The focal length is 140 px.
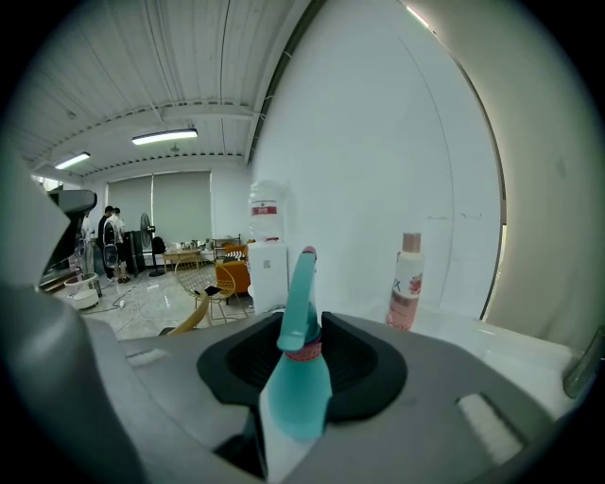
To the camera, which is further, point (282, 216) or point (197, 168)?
point (197, 168)

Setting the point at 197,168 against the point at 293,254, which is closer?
the point at 293,254

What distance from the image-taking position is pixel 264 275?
41.69 inches

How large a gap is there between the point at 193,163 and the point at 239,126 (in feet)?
6.644

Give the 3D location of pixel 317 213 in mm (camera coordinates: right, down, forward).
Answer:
(69, -139, 691)

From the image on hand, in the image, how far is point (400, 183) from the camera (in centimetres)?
31.1

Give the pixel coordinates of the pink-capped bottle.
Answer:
(406, 283)

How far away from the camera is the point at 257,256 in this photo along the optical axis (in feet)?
3.359

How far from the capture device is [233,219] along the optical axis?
363.6cm

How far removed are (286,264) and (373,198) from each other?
86.1 cm

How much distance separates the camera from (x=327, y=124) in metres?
0.543

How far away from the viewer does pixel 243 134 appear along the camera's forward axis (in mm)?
2471

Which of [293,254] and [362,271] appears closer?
[362,271]

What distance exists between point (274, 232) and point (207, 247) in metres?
3.350

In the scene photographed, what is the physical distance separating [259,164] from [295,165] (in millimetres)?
1704

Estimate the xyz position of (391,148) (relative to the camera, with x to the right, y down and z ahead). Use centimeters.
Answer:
(24.3, -25.3, 31.1)

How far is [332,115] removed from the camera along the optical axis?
19.82 inches

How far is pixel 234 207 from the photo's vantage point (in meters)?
3.612

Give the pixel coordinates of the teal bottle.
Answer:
(295,383)
